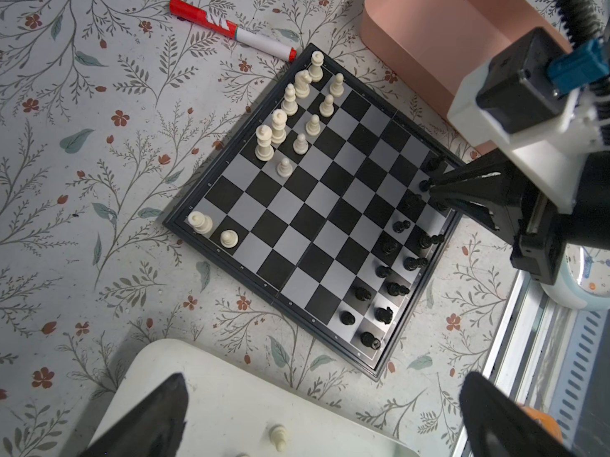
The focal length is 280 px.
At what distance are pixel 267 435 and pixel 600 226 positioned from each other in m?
0.299

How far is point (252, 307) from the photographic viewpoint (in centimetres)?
28.7

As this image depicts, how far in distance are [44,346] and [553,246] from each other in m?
0.411

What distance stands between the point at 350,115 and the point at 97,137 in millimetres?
265

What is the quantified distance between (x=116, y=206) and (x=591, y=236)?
0.385m

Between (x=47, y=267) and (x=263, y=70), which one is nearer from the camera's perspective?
(x=47, y=267)

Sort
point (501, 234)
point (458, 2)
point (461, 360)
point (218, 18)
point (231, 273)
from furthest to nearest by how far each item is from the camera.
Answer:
point (458, 2), point (218, 18), point (461, 360), point (231, 273), point (501, 234)

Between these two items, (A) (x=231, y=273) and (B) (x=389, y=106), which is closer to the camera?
(A) (x=231, y=273)

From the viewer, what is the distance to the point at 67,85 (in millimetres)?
306

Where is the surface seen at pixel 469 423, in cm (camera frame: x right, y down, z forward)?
(5.3, 5.9, 8.7)

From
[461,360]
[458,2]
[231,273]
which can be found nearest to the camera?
[231,273]

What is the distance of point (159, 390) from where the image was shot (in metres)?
0.087

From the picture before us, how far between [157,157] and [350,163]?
20.3cm

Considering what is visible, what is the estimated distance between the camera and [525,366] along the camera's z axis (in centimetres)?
30.6

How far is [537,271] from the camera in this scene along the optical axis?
0.181m

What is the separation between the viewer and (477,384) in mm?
83

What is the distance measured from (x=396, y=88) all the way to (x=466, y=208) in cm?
19.0

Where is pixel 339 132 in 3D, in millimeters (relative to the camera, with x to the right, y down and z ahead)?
(39, -99, 308)

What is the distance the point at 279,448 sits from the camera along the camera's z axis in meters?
0.247

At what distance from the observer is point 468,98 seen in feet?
0.474

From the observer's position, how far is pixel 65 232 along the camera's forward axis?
282 mm

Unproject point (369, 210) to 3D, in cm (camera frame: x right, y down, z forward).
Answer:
(7.1, -1.8, 29.6)
